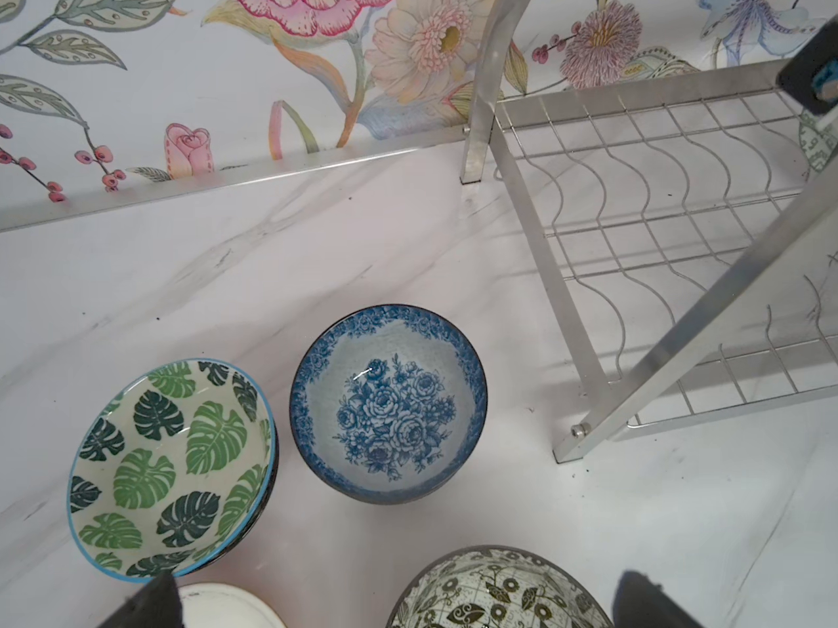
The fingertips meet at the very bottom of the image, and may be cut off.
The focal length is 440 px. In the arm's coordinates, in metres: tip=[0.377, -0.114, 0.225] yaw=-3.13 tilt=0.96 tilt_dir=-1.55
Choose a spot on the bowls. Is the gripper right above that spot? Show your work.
Bowls: pixel (172, 468)
Spot straight below the gripper: (402, 599)
Gap right in the image ≈ -0.152 m
Gap up in the image ≈ 0.072 m
Image right, in the arm's axes = (cos(yaw), sin(yaw)) = (cos(-3.13), sin(-3.13)) = (-1.000, -0.012)
Image up, in the arm's axes = (-sin(yaw), cos(yaw)) = (0.012, -1.000)
Move = gap right × image right + gap up × image up = -0.152 × (-1.000, -0.012) + 0.072 × (0.012, -1.000) = (0.153, -0.070) m
Goal = tip + move = (0.377, -0.114) + (0.153, -0.070) = (0.530, -0.184) m
Length of the move = √(0.153² + (-0.070)²) = 0.168 m
Lined up (within 0.02 m)? 0.168 ≥ 0.02, so no
